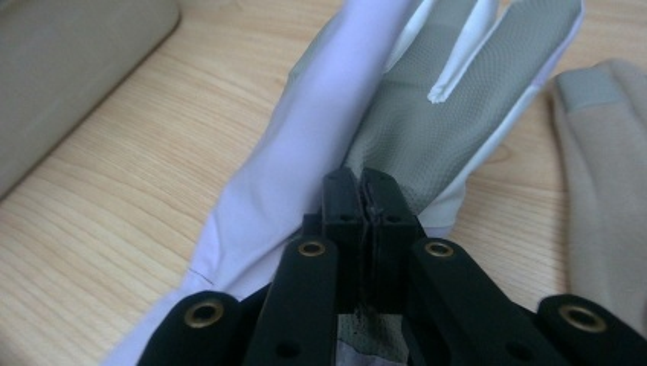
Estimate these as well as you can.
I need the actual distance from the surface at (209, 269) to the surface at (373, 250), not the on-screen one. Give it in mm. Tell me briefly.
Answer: Somewhere around 89 millimeters.
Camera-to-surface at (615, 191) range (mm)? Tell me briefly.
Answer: Looks like 133 millimeters.
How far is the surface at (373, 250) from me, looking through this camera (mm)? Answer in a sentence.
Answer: The surface at (373, 250) sits about 81 millimeters away.
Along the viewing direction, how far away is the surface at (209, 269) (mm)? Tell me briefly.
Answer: Estimated at 142 millimeters.
